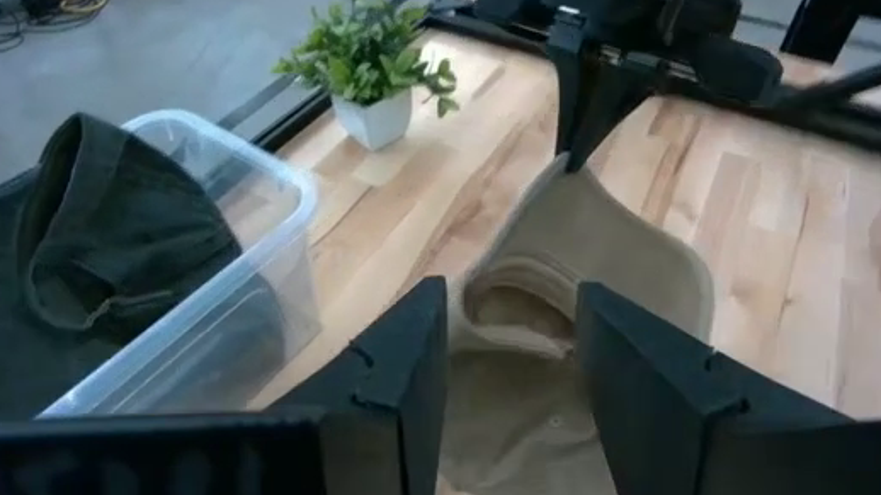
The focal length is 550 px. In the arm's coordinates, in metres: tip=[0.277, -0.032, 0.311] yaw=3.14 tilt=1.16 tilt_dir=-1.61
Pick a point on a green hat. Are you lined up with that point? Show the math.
Green hat: at (114, 220)
Spot straight below the gripper: below the image
Offset right in the image ≈ -0.247 m
Offset up in the image ≈ 0.215 m
Image right, in the arm's axes = (cos(yaw), sin(yaw)) = (cos(3.14), sin(3.14)) = (-1.000, 0.002)
Image up, in the arm's axes = (-sin(yaw), cos(yaw)) = (-0.002, -1.000)
Move = offset right · image right + offset up · image up = -0.247 · (-1.000, 0.002) + 0.215 · (-0.002, -1.000) = (0.247, -0.215) m
Goal = tip + move = (0.277, -0.032) + (0.247, -0.215) = (0.524, -0.247) m
Distance to move = √(0.247² + (-0.215)²) = 0.327 m
Lined up (within 0.02 m)? 0.327 ≥ 0.02, so no
